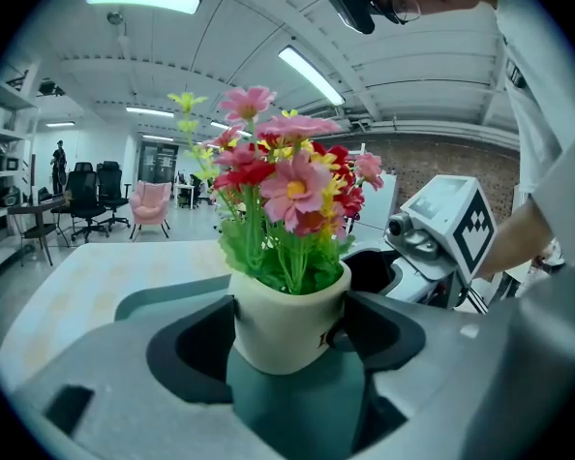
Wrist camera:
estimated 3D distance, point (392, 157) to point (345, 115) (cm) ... 126
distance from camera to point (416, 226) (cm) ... 13
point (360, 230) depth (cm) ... 228
